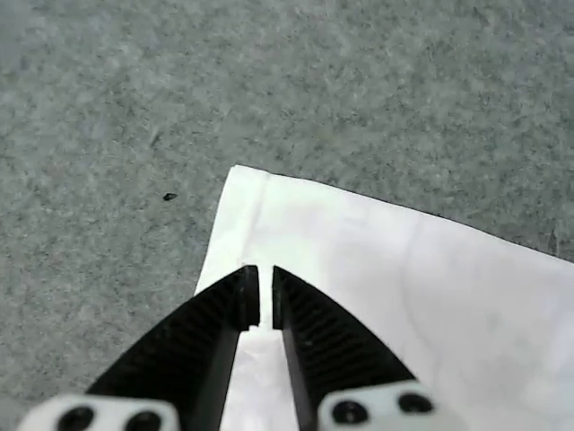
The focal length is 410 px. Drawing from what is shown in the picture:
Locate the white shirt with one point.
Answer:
(386,269)

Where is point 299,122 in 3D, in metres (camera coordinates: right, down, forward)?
(0.012, -0.047, 0.220)

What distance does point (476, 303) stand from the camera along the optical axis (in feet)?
0.66

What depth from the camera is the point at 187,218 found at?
211mm

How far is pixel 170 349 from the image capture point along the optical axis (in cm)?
9.1

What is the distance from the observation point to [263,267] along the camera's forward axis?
0.21 metres

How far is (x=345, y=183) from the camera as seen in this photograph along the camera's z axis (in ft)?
0.69

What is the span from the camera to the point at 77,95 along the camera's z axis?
0.22m

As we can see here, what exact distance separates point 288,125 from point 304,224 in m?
0.06

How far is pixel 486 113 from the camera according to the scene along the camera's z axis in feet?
0.72

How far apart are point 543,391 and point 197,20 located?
0.26m

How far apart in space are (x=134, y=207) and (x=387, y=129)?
13.9cm

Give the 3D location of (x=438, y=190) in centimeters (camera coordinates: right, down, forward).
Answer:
(8.3, -1.0, 21.0)

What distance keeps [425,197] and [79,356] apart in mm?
190

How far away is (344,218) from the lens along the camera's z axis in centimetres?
20.8
